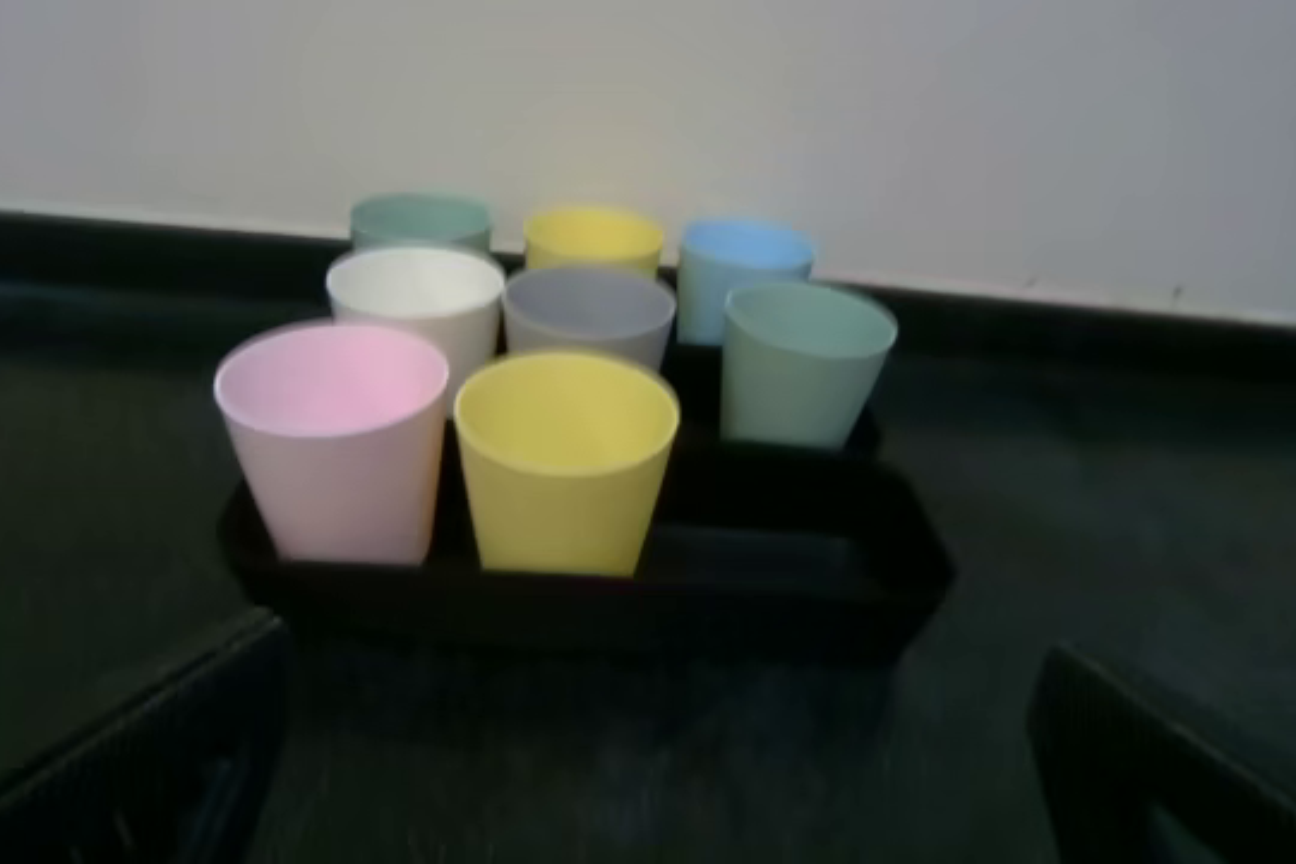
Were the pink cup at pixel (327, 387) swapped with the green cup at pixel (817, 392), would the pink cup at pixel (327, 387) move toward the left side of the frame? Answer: No.
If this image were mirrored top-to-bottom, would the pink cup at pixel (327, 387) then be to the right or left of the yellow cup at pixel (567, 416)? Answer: Left.
